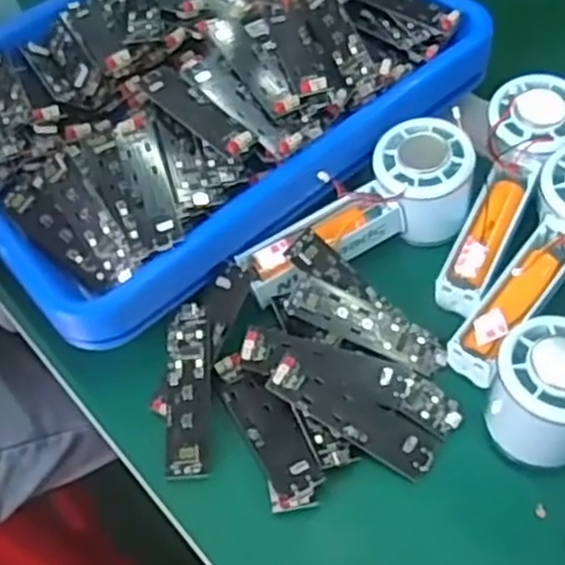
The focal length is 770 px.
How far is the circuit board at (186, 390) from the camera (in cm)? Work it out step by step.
Edge pixels: (191, 302), (185, 479)
True size ≈ 9.5 cm
Size in the image = √((191 − 185)² + (479 − 302)²) = 177 px
Distance = focal length × true size ÷ size in the image = 770 × 9.5 ÷ 177 = 41.3 cm
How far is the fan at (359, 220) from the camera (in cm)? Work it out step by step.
Edge pixels: (237, 263), (473, 146)
True size ≈ 15.5 cm
Size in the image = √((473 − 237)² + (263 − 146)²) = 263 px
Distance = focal length × true size ÷ size in the image = 770 × 15.5 ÷ 263 = 45.4 cm
